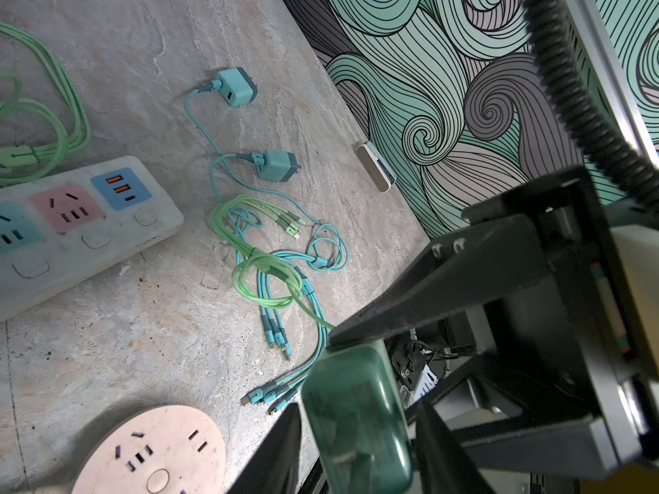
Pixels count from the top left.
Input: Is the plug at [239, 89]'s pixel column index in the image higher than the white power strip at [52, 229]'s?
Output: Yes.
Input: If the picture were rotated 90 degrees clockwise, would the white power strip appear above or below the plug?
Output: Above.
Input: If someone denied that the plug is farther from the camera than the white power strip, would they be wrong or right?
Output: Wrong.
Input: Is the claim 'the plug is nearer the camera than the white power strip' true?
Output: No.
